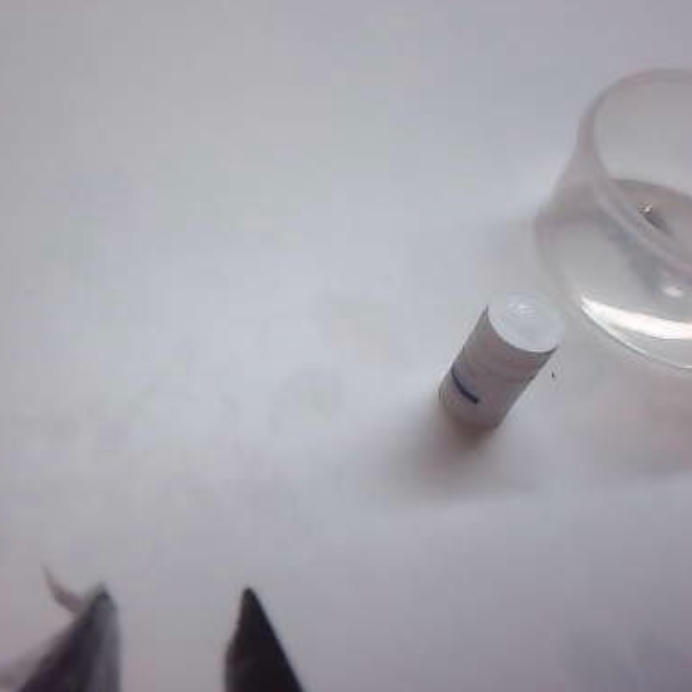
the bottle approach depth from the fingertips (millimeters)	219
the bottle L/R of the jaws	right
